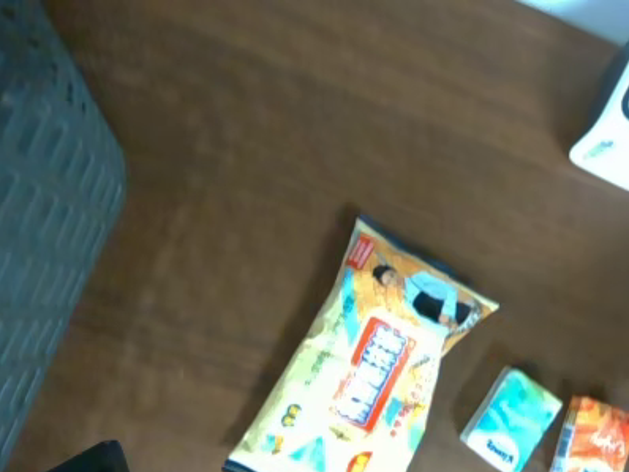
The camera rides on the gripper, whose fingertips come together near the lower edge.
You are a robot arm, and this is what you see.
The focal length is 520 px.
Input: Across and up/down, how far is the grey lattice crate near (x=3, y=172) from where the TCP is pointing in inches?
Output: 6.7 to the left; 0.7 up
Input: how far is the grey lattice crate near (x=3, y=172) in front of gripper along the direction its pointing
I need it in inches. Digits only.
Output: 6.1
